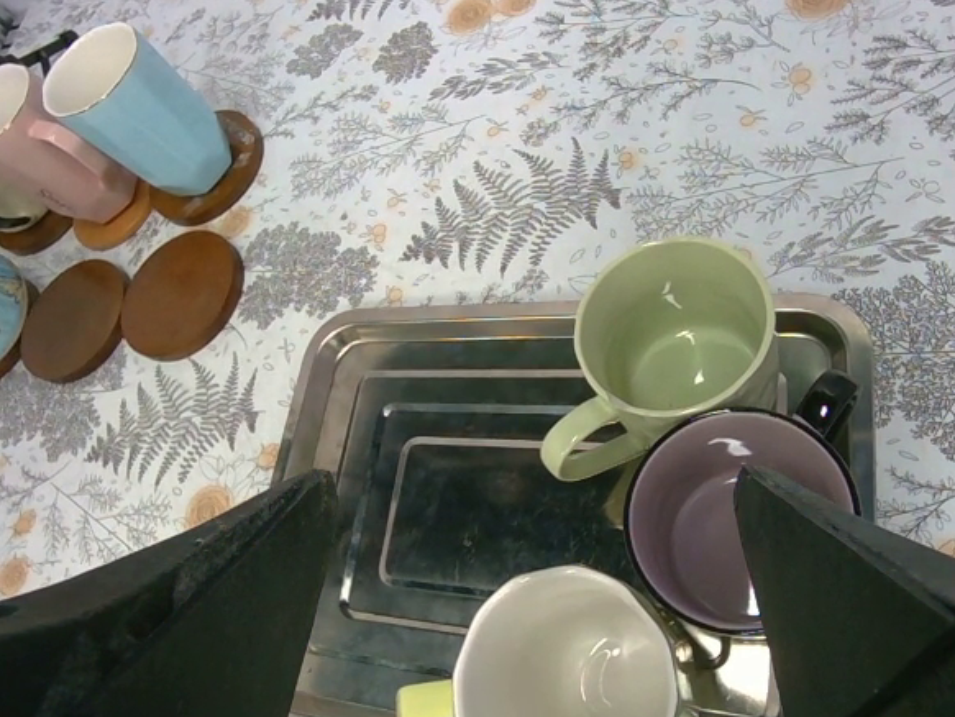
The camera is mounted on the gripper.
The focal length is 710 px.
Q: If you cropped rows off the top of the photo one at a time, which of the mauve cup at x=678, y=520 or the pale green cup at x=673, y=317 would disappear first? Answer in JSON.
A: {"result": "the pale green cup"}
Q: After a horizontal flip of this frame, like a selfie preview, where would the mauve cup at x=678, y=520 appear: right or left? Answer in JSON.
A: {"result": "left"}
